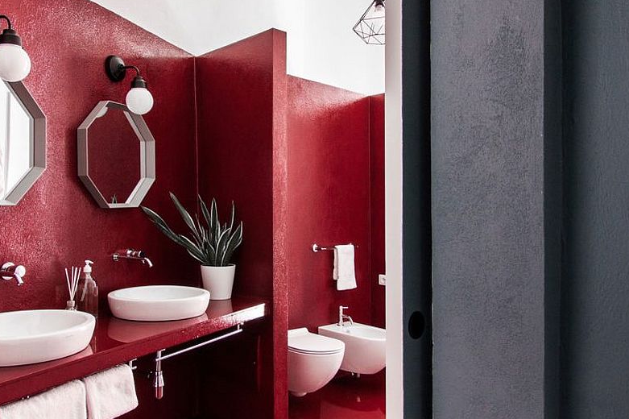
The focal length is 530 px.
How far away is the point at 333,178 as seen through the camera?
162 inches

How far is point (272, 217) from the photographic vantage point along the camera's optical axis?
278 cm

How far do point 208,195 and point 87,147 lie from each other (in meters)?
0.88

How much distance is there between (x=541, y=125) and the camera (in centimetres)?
73

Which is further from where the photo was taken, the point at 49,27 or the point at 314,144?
the point at 314,144

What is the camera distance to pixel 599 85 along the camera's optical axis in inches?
28.1

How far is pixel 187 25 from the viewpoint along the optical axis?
310 centimetres

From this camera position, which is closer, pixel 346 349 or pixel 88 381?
pixel 88 381

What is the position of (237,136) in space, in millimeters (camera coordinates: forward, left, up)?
(2961, 437, 411)

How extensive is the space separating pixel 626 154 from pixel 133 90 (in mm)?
2277

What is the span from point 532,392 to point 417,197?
325 millimetres

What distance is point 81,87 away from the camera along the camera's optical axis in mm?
2438

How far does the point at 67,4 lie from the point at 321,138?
2072 mm

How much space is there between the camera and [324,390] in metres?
3.75

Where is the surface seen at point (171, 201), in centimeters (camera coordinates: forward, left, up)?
(299, 83, 5)

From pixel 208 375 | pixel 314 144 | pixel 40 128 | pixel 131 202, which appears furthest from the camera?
pixel 314 144

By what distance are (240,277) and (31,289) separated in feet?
3.67

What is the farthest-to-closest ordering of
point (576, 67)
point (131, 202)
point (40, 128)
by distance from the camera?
point (131, 202) > point (40, 128) > point (576, 67)

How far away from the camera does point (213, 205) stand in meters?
2.88

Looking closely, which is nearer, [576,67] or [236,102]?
[576,67]

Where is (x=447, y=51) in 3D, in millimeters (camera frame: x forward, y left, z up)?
(847, -205, 247)

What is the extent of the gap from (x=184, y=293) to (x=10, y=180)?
39.1 inches

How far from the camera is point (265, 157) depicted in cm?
281
